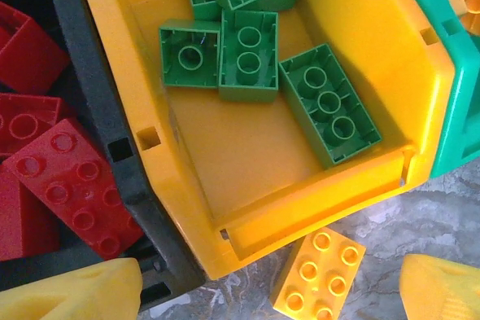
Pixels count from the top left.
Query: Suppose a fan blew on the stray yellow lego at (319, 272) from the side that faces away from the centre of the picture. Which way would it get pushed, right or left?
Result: left
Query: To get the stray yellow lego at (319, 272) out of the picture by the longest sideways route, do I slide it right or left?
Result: left
